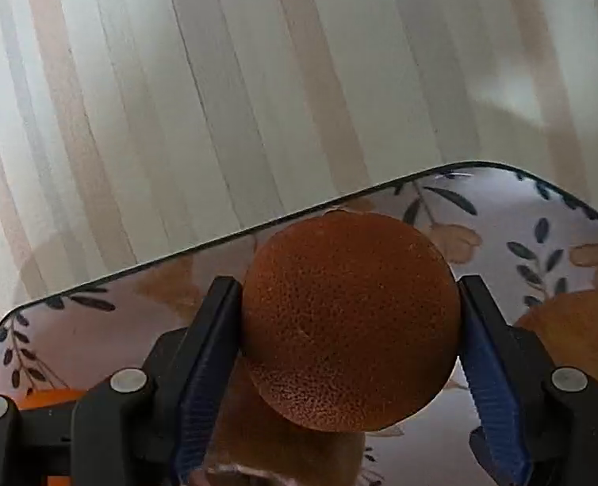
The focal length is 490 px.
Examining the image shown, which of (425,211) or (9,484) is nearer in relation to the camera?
(9,484)

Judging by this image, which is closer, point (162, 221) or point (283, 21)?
point (283, 21)

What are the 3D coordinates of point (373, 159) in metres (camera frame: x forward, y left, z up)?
(0.171, -0.027, 0.030)

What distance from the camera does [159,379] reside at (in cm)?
8.1

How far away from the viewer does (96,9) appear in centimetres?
15.7

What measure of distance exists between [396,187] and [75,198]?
0.122m

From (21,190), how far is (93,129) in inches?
1.70

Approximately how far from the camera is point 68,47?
161mm

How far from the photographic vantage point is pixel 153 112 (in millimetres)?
168

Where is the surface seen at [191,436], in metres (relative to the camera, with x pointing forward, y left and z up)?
(0.078, 0.019, -0.034)

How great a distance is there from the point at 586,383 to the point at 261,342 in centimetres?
6.4

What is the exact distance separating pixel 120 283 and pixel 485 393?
0.122 metres

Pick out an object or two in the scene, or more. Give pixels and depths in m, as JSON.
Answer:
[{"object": "floral plate", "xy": [570, 231], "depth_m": 0.153}, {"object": "brown apple", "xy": [278, 484], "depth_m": 0.133}, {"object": "striped cloth", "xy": [261, 16], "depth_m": 0.157}]

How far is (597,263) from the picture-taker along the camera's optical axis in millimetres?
155

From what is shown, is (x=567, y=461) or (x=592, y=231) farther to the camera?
(x=592, y=231)

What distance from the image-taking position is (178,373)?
0.082 m

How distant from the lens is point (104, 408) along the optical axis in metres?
0.072

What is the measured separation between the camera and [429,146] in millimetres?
169
